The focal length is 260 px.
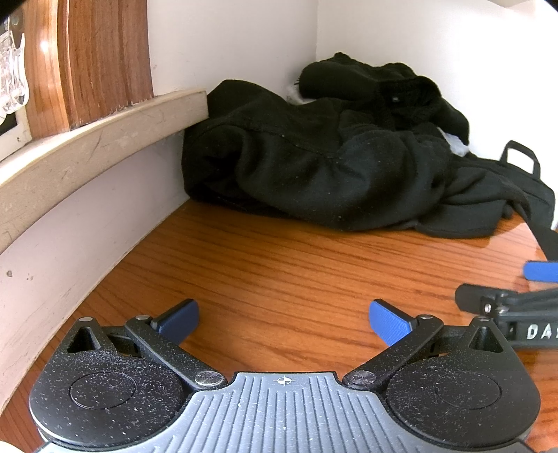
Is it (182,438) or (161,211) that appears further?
(161,211)

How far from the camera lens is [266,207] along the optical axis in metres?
0.234

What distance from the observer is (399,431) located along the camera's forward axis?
0.039 m

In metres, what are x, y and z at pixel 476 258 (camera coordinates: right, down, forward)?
(0.168, 0.020, 0.185)

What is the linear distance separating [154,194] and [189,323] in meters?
0.148

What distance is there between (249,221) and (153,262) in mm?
90

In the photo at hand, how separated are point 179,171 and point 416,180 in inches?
8.74

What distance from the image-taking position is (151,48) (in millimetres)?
157

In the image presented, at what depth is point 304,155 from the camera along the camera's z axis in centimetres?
19.3

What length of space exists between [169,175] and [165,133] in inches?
2.63

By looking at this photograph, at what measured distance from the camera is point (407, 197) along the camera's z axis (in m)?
0.199

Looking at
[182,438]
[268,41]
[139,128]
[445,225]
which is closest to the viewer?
[182,438]

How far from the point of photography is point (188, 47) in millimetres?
195

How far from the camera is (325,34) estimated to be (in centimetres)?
53.7

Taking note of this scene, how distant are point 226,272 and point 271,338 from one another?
6.2 centimetres

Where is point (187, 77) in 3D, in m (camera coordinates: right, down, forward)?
(-0.095, -0.155, 0.210)

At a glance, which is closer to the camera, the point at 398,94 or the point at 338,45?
the point at 398,94

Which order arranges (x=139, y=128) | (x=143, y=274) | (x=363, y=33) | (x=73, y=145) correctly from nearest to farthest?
(x=73, y=145) < (x=139, y=128) < (x=143, y=274) < (x=363, y=33)

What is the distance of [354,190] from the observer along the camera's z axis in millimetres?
185

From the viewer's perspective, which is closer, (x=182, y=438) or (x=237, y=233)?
(x=182, y=438)

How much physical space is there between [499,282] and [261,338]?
0.638 ft

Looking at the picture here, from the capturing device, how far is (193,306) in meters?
0.129

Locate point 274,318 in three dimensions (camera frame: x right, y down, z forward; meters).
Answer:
(-0.006, 0.049, 0.152)
